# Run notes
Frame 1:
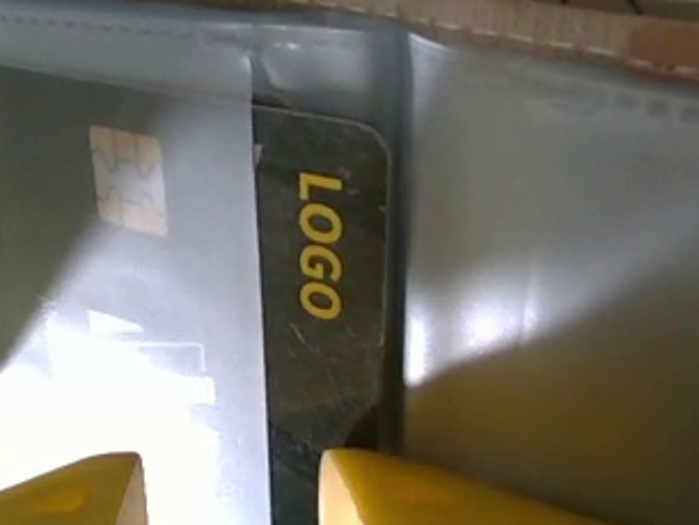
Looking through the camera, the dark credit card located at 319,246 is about 8 cm away.
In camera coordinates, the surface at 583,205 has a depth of 7 cm.
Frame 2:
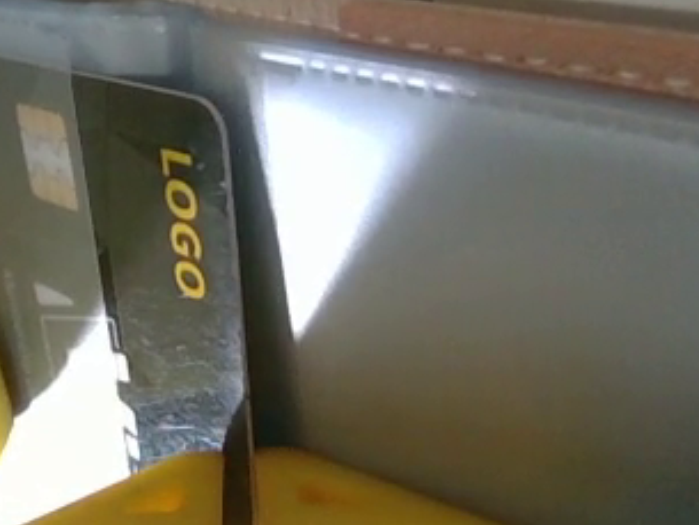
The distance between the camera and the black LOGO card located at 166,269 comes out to 9 cm.
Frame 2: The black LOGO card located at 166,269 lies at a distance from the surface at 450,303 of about 3 cm.
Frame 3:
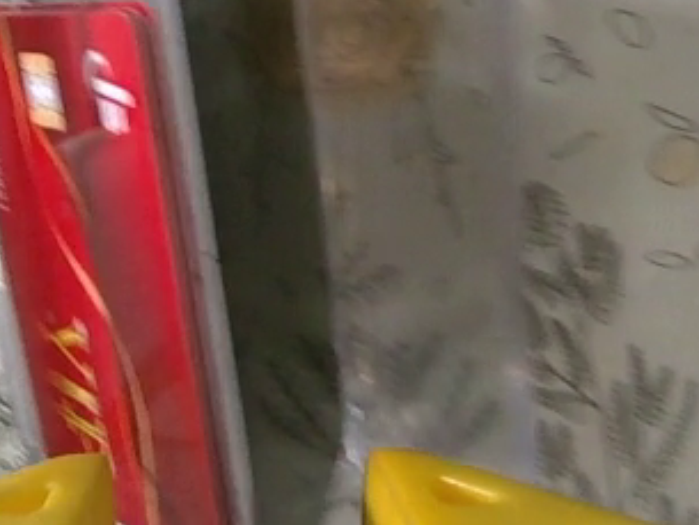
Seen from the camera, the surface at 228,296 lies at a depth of 12 cm.
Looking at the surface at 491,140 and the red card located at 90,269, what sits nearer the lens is the red card located at 90,269.
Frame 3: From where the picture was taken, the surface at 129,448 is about 14 cm away.
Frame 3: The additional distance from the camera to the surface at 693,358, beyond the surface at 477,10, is 3 cm.
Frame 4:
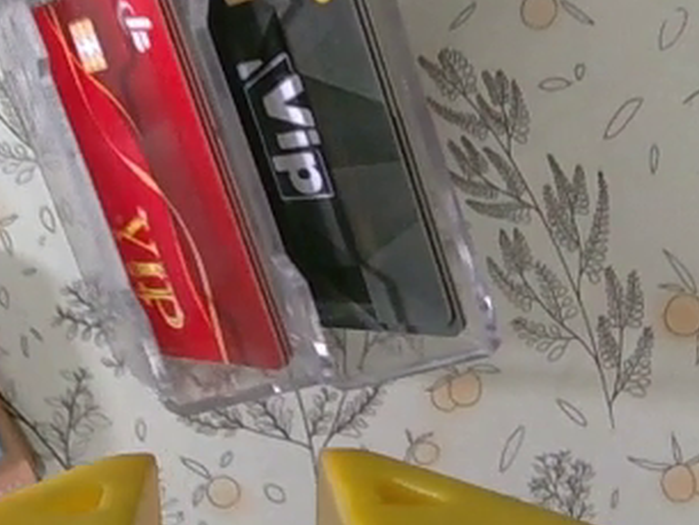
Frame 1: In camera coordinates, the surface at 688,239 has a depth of 7 cm.
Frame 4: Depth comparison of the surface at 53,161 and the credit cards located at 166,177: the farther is the surface at 53,161.
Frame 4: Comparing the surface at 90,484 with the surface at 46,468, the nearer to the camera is the surface at 90,484.
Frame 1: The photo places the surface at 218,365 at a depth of 10 cm.
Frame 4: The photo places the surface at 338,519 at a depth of 8 cm.
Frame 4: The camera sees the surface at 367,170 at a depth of 17 cm.
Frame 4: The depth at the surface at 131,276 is 21 cm.
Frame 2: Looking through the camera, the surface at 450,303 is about 8 cm away.
